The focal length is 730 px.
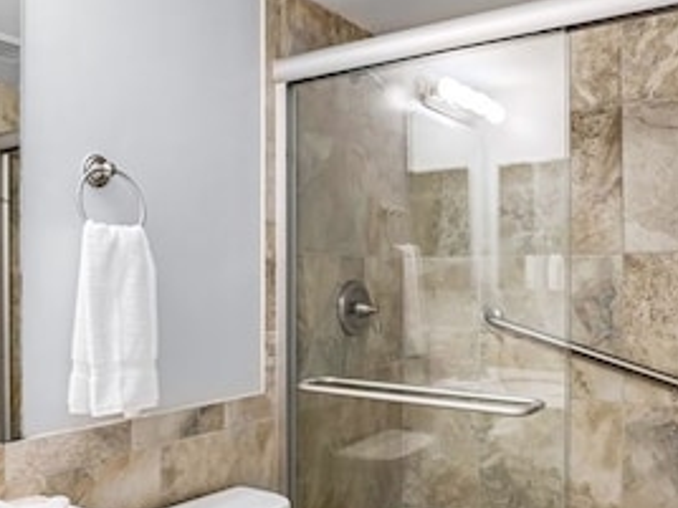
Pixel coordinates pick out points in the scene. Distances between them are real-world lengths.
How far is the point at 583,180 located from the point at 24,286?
1.74 m

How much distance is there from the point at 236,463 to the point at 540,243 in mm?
981

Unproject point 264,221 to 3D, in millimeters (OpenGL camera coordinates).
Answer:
(-217, 90, -2062)

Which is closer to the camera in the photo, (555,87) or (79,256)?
(79,256)

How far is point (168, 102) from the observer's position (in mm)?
1763

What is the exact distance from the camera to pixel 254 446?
6.49 ft

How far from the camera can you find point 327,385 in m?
2.11

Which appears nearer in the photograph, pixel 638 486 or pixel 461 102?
pixel 461 102

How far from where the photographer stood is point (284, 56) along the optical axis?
83.9 inches

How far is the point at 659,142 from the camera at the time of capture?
2.32 metres

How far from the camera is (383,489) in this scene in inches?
85.0

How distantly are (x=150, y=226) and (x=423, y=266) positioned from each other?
77 centimetres

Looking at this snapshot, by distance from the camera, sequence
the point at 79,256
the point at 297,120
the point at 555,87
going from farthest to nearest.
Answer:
1. the point at 297,120
2. the point at 555,87
3. the point at 79,256

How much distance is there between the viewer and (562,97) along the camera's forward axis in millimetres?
1813

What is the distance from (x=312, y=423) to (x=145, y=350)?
0.70 metres

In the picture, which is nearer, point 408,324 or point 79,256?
point 79,256

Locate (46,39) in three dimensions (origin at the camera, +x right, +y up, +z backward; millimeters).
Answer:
(-605, 440, -1483)

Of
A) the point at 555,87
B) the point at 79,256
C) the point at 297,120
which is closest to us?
the point at 79,256

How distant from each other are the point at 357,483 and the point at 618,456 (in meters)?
0.84

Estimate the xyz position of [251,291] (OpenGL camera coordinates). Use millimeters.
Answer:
(-249, -109, -2014)

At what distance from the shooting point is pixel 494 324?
197cm

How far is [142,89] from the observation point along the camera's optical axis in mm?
1698

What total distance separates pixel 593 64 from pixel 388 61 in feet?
2.63
